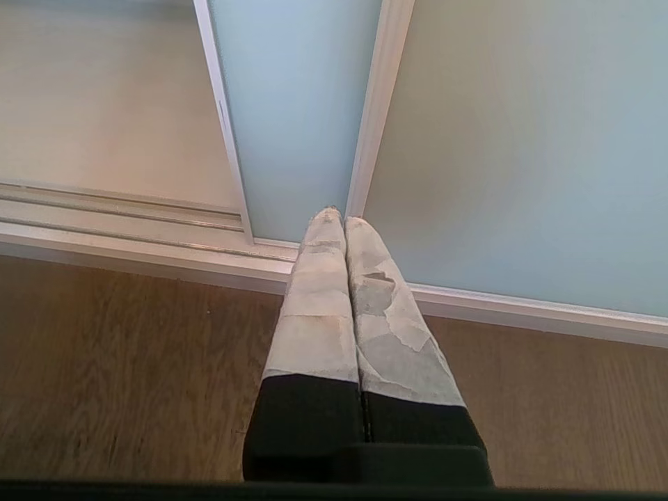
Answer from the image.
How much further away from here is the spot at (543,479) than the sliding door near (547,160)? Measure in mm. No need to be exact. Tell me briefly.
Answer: 236mm behind.
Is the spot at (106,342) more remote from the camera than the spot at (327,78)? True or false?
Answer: True
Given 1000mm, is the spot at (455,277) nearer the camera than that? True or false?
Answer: True
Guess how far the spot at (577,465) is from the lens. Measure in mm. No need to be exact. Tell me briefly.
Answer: 692mm.
